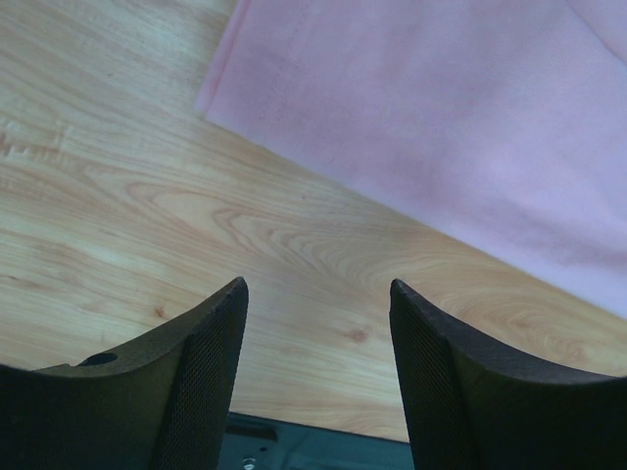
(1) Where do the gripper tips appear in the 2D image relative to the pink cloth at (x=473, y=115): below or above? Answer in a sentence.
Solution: In the 2D image, the gripper tips are below the pink cloth at (x=473, y=115).
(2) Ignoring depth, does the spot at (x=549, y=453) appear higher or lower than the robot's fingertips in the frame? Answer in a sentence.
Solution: In the frame, the spot at (x=549, y=453) appears lower than the robot's fingertips.
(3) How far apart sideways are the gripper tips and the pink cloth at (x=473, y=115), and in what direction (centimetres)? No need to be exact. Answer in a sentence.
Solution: Laterally, the pink cloth at (x=473, y=115) lies away from the gripper tips by 8 cm right.
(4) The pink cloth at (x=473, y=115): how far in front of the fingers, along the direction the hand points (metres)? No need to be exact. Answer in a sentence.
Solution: Counting only the direction the gripper points, the pink cloth at (x=473, y=115) is ahead of the jaw tips by 0.08 m.
